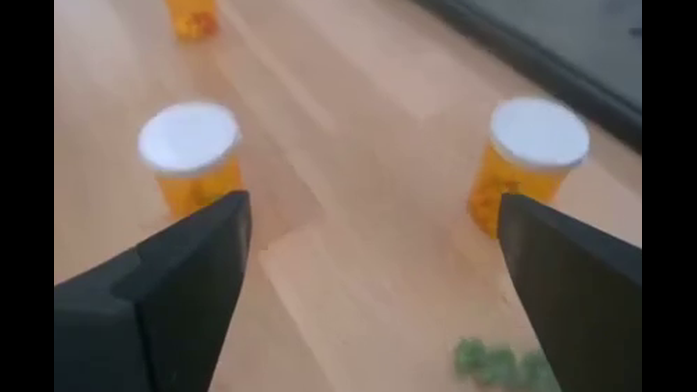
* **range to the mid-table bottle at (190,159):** 196 millimeters
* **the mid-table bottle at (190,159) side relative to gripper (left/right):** left
